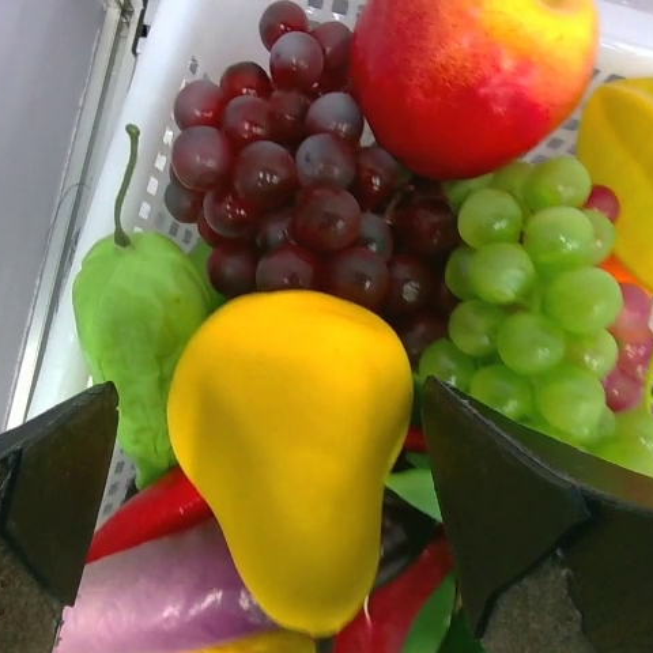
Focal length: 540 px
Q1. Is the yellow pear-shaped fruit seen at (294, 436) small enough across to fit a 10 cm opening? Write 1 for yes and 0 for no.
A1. 1

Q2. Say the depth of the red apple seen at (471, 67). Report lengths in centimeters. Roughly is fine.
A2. around 15 cm

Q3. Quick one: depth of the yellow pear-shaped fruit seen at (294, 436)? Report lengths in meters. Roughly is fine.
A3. around 0.12 m

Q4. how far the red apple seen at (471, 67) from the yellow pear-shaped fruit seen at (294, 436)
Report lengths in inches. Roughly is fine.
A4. around 4 in

